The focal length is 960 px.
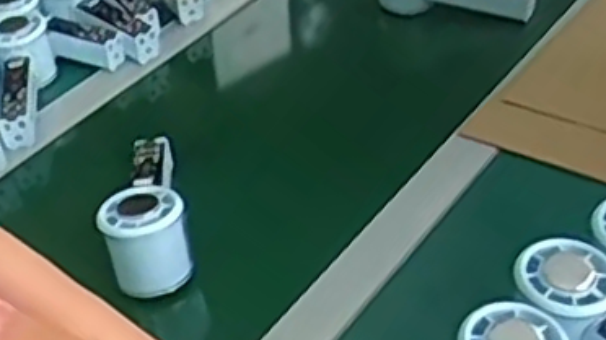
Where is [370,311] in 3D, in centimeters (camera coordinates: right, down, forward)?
(4.3, 9.0, 60.9)

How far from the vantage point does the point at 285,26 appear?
116.5 centimetres

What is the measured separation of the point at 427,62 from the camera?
1.035 m

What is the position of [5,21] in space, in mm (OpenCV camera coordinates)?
(-269, -134, 856)

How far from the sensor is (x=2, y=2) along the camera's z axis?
2.971ft

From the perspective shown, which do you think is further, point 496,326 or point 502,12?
point 502,12

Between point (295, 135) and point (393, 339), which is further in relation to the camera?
point (295, 135)

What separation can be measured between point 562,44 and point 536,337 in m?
0.476

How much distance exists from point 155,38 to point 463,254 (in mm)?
400

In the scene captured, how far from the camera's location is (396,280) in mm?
630

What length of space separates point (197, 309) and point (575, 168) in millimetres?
298

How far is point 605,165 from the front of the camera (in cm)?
71.9

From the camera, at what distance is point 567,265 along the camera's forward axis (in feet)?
1.820

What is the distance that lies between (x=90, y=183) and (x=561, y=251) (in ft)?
1.677

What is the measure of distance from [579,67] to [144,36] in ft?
1.367

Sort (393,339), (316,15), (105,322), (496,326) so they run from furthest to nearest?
(316,15)
(393,339)
(496,326)
(105,322)

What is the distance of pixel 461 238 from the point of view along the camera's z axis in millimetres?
663

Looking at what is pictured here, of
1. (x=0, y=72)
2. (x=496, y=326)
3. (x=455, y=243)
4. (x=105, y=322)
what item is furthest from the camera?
(x=0, y=72)

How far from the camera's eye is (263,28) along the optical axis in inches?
45.53

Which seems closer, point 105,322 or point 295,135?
point 105,322

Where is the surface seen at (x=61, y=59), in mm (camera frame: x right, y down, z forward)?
(-229, -105, 899)

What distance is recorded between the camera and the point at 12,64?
2.742 ft

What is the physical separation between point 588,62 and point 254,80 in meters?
0.438
